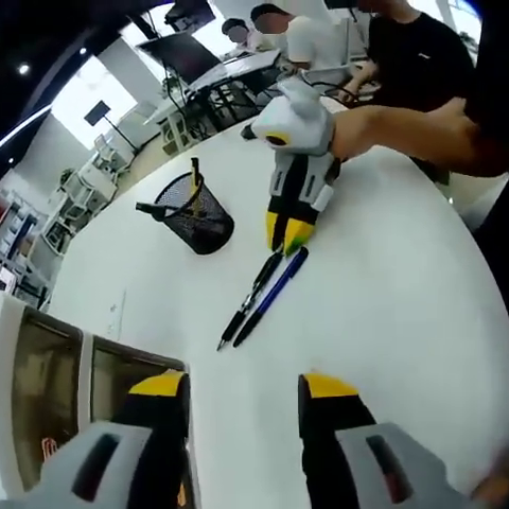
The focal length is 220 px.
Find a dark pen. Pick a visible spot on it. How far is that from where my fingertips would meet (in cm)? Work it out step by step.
Where the fingertips would meet: at (240, 356), depth ≈ 12.4 cm
Dark pen: at (301, 255), depth ≈ 26.1 cm
Forward = object depth - fingertip depth = 26.1 - 12.4 = 13.7 cm
Right of the fingertips ≈ 7.1 cm
Down from the fingertips ≈ -6.8 cm
Total distance = √(forward² + right² + down²) = √(13.7² + 7.1² + (-6.8)²) = 16.9 cm
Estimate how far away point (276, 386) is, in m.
0.208
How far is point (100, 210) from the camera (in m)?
3.097
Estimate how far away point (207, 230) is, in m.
0.309
